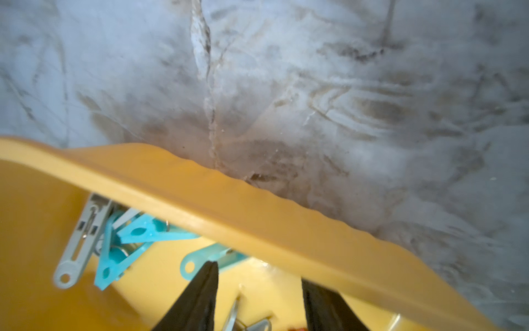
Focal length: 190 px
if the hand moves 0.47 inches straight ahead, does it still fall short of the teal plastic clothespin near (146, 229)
yep
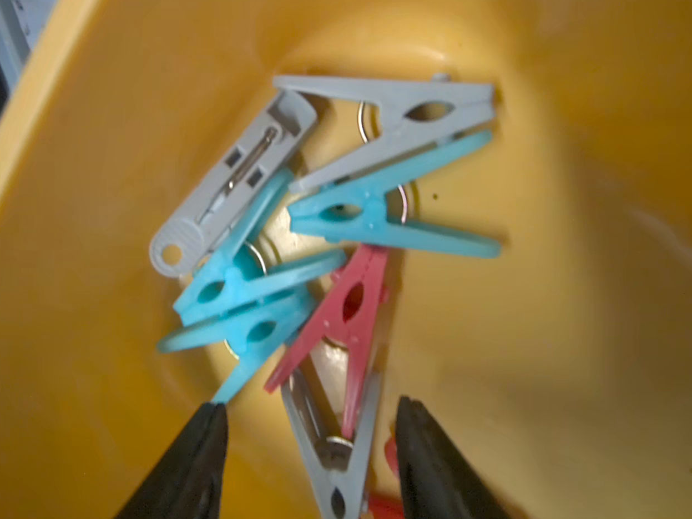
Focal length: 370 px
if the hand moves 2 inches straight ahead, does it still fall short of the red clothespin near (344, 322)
nope
